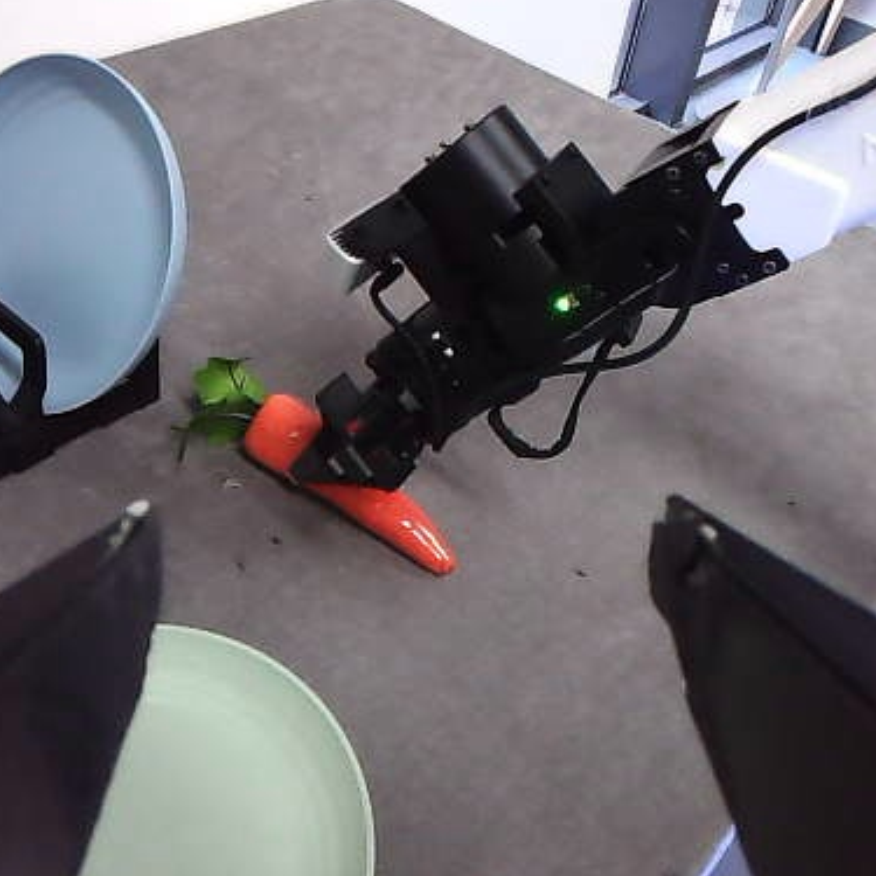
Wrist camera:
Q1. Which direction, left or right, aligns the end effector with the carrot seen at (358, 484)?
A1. Left

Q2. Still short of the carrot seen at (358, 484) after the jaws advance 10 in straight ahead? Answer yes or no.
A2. Yes

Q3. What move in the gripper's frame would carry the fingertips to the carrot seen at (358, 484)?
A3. 1.1 in to the left, then 8.2 in down, then 15.1 in forward

